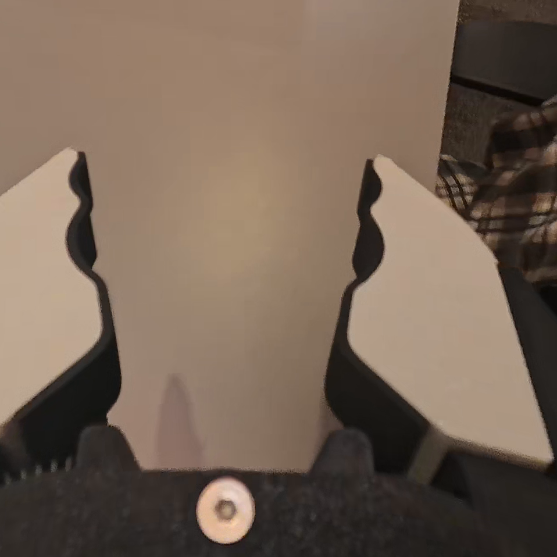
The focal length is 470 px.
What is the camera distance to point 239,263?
0.32 metres

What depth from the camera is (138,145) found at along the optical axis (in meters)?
0.33

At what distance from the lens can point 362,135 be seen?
0.34 metres

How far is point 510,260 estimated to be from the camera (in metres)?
0.41

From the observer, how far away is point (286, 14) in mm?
358

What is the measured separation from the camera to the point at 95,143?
327mm

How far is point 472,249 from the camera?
9.6 cm

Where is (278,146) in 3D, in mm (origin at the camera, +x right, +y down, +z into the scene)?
(-1, -100, 335)

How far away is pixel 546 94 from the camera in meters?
0.41

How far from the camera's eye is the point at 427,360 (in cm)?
7.6

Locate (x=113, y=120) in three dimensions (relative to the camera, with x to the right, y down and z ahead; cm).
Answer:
(-12.7, -12.2, 33.1)
